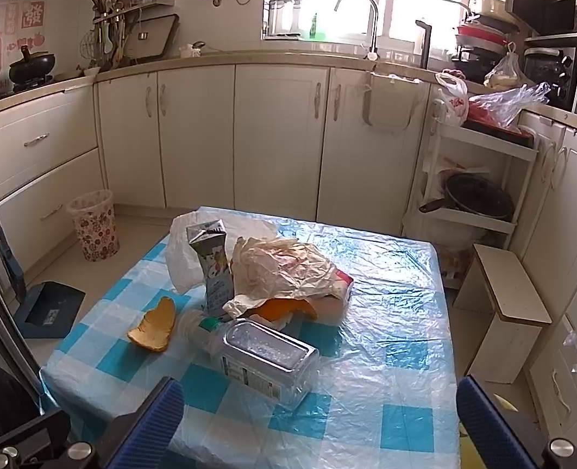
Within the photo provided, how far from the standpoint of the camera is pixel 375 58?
4.385ft

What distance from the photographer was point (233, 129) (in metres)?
1.316

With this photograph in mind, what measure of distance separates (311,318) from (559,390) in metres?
0.679

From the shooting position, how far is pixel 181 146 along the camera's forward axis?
139.7cm

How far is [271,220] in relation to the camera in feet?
2.193

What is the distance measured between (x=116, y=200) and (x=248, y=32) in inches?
44.18

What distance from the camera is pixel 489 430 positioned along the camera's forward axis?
7.2cm

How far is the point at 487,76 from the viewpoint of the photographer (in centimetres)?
110.1

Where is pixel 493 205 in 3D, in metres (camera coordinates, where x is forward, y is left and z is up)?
(1.021, -0.713, 0.126)

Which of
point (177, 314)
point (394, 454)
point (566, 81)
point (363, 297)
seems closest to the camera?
point (394, 454)

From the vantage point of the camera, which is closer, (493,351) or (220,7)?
(493,351)

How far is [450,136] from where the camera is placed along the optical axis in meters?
0.914

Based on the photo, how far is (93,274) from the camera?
3.926 feet

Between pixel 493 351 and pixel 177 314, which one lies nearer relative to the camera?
pixel 177 314

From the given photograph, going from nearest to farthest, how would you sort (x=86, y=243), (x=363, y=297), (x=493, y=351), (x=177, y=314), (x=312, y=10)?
1. (x=177, y=314)
2. (x=363, y=297)
3. (x=493, y=351)
4. (x=86, y=243)
5. (x=312, y=10)

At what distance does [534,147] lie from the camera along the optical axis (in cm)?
85.2

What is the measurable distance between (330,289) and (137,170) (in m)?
1.409

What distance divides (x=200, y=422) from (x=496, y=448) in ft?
0.944

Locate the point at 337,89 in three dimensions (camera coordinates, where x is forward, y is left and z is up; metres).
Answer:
(1.149, -0.166, 0.543)

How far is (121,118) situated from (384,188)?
1226 mm

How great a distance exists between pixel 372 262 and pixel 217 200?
1.063 m

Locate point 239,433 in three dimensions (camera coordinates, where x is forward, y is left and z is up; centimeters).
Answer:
(27.4, 5.1, -18.5)

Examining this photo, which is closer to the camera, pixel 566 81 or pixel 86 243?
pixel 566 81
